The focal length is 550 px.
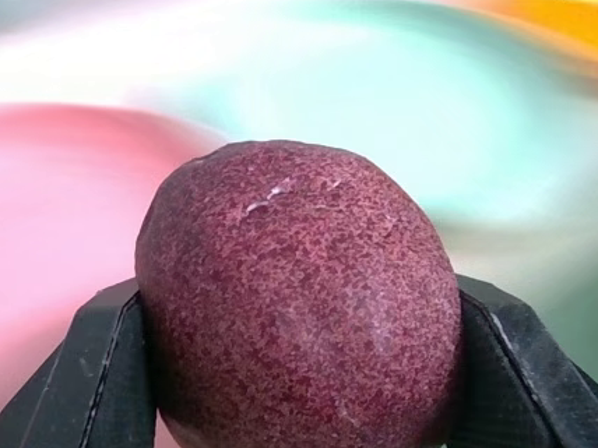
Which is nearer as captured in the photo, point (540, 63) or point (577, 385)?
point (577, 385)

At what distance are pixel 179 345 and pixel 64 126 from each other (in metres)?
0.194

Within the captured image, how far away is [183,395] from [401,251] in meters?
0.038

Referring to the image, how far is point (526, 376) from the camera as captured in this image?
71mm

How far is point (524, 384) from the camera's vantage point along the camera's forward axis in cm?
7.0

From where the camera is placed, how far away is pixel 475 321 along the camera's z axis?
3.24 inches

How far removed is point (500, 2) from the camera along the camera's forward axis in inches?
14.78

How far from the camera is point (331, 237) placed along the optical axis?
0.258 feet

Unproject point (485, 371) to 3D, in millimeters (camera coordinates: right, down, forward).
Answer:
(26, 21, 78)

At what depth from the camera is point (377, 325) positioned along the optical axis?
75mm

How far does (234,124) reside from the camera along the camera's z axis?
25.4cm

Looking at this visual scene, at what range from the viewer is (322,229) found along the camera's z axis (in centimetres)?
7.9

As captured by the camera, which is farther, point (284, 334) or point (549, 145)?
point (549, 145)

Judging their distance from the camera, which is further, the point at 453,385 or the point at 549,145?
the point at 549,145

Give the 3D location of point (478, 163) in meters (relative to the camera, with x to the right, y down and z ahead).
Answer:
(0.079, -0.027, 0.255)

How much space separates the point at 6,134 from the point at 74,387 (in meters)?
0.207

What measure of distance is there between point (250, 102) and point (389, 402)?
217 mm

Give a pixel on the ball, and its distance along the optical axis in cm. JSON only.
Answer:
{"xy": [298, 318], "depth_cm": 7.3}
